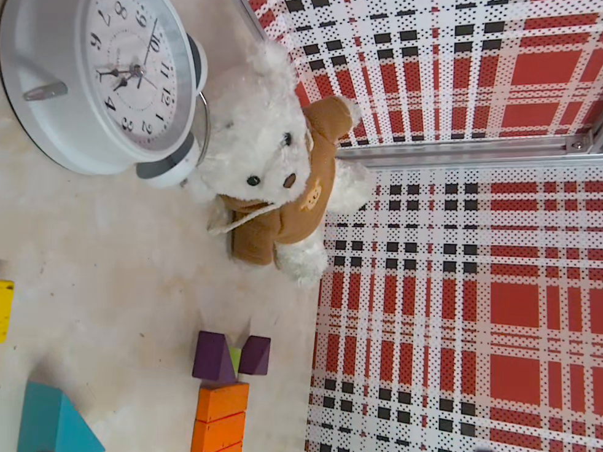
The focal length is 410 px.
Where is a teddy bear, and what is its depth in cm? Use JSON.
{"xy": [276, 175], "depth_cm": 36.1}
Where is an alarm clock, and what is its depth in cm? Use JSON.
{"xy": [101, 66], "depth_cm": 22.8}
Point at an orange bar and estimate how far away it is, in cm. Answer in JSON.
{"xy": [215, 434], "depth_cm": 41.2}
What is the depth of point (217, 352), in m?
0.395
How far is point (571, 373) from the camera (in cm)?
65.2
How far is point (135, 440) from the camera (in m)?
0.326
